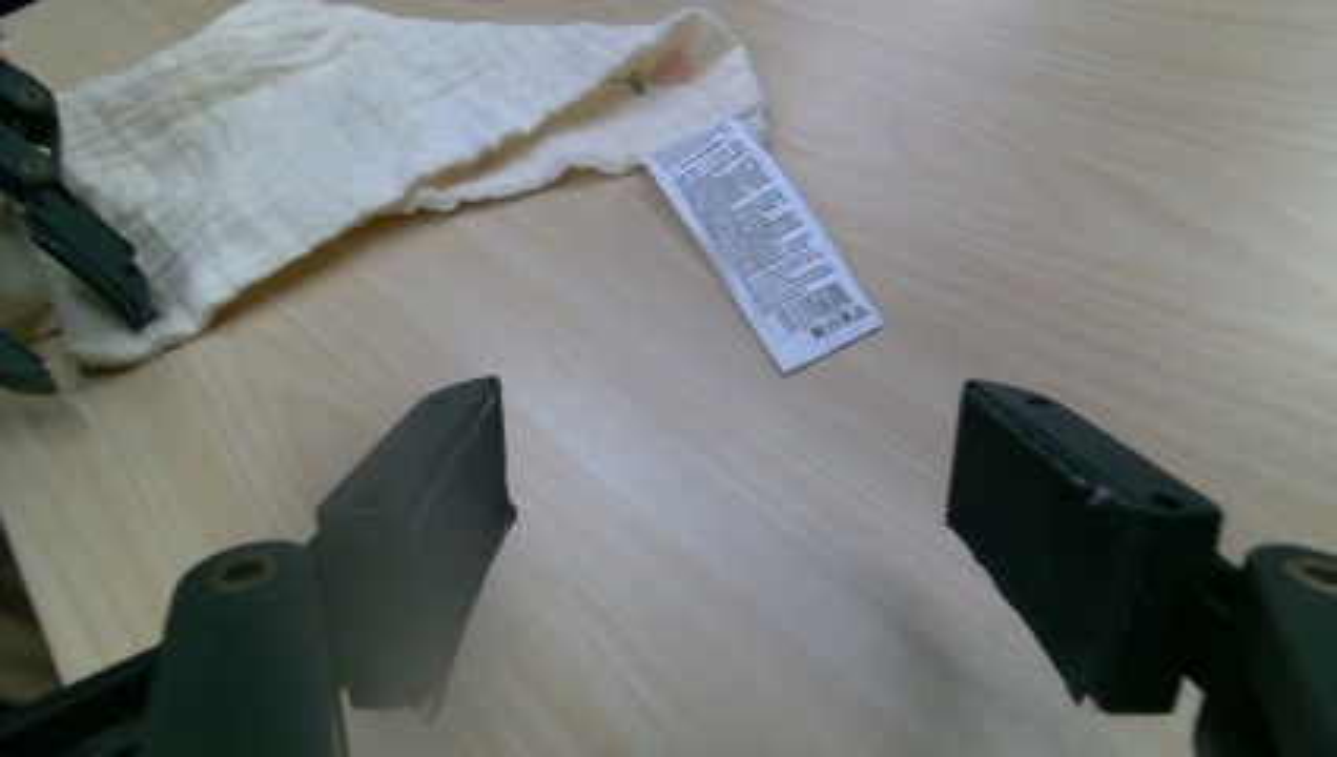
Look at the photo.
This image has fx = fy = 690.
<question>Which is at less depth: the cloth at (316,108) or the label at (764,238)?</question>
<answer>the label</answer>
